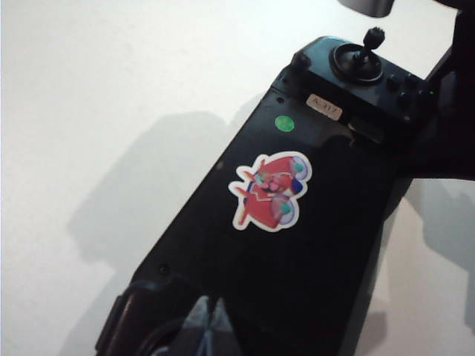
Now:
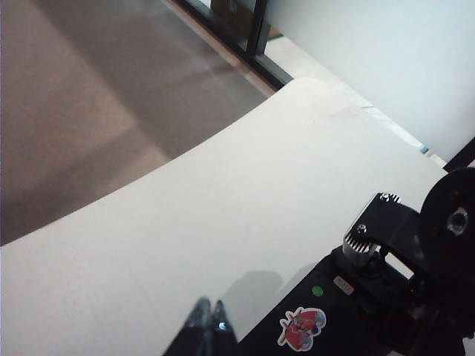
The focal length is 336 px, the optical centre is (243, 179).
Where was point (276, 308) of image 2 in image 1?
[217, 165]
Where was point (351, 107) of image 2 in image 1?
out of view
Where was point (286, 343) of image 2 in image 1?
[249, 222]
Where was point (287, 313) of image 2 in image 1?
[240, 170]
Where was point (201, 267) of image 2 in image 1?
[45, 129]
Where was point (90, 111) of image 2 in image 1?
out of view
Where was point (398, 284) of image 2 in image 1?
[411, 84]
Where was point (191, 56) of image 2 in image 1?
out of view
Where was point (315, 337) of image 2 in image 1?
[299, 199]
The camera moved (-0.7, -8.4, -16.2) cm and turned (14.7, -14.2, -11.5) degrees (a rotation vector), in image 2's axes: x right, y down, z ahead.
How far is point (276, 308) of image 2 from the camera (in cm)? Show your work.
In image 1: (217, 165)
Lens distortion: small
Corrected for the turn = (217, 165) rotated by (-14.7, 14.2, 11.5) degrees = (296, 256)
Parallax in y = 256 - 308 = -52 px
Pixels from centre = 256 - 179 = 77 px
Depth = (focal length × move down - pixels from centre × move ahead) / parallax = (336 × (-8.4) - 77 × (-16.2)) / (-52) = (-2822.4 - (-1247.4)) / (-52) = -1575 / (-52) = 30.3 cm
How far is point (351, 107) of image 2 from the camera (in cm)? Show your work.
In image 1: out of view, so can't triangulate
Estimated depth ≈ 54.5 cm
